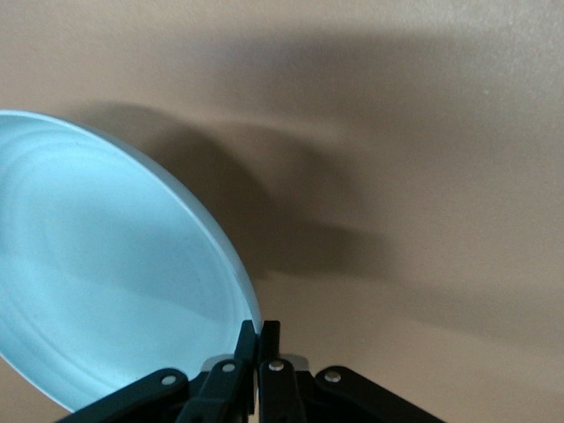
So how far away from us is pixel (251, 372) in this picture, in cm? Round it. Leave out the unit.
12
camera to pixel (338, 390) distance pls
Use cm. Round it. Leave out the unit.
10
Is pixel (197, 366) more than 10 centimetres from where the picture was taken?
yes
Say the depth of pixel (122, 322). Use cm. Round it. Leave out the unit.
20
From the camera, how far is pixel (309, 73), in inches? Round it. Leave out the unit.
6
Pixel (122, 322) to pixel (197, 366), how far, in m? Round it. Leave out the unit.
0.05
